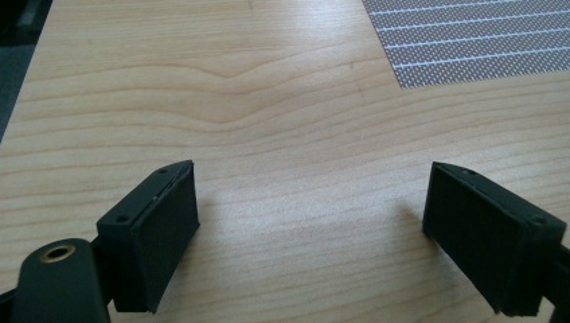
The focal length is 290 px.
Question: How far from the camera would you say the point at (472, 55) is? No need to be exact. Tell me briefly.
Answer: I'd estimate 6 inches.

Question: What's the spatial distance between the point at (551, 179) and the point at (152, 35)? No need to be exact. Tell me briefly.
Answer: That's roughly 7 inches.

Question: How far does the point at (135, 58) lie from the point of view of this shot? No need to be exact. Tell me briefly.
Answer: About 5 inches.

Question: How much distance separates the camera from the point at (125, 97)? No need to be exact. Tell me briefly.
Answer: Around 5 inches.

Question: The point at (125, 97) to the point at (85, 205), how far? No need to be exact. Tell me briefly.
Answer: Looks like 2 inches.

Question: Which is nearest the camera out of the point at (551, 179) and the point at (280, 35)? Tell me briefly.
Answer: The nearer one is the point at (551, 179).

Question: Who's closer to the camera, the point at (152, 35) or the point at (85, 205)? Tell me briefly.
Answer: The point at (85, 205).

